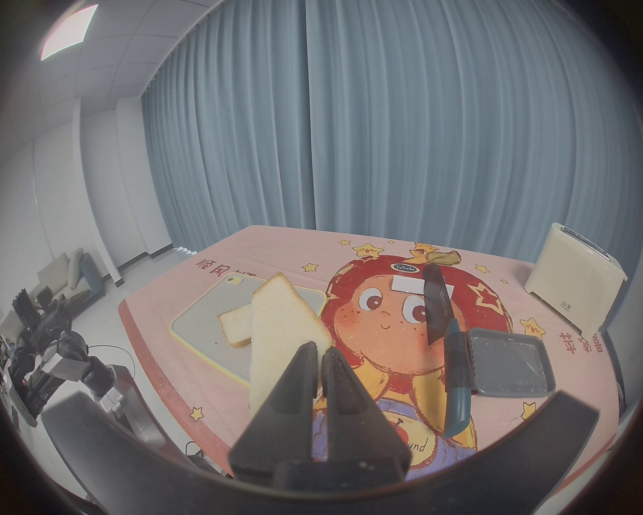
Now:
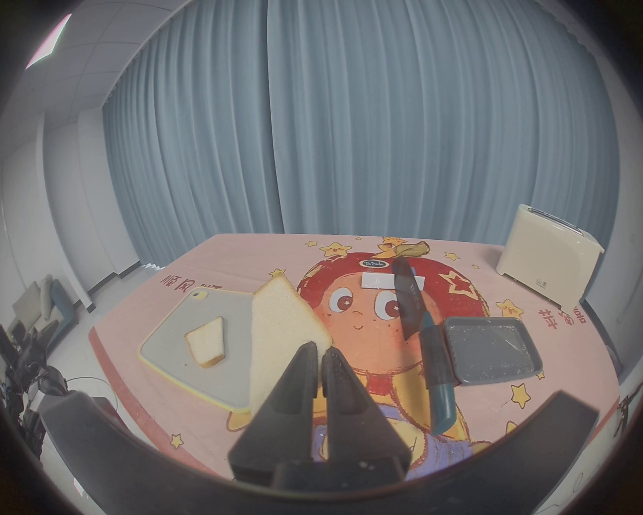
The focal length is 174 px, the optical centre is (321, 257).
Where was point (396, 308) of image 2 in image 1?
[423, 313]
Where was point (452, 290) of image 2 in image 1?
[479, 302]
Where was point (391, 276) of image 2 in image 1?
[421, 281]
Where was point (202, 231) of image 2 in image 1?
[236, 221]
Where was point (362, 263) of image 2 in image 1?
[393, 266]
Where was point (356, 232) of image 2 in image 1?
[388, 235]
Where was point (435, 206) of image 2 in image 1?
[469, 215]
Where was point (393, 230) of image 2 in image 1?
[424, 236]
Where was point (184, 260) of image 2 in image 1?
[220, 247]
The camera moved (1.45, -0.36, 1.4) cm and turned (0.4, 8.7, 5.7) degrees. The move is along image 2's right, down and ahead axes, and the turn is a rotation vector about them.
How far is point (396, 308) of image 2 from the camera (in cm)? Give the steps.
Match in image 1: (423, 313)
Lens distortion: too large to triangulate
Depth ≈ 26.9 cm
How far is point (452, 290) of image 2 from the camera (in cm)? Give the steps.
Match in image 1: (479, 302)
Lens distortion: too large to triangulate
Depth ≈ 28.5 cm
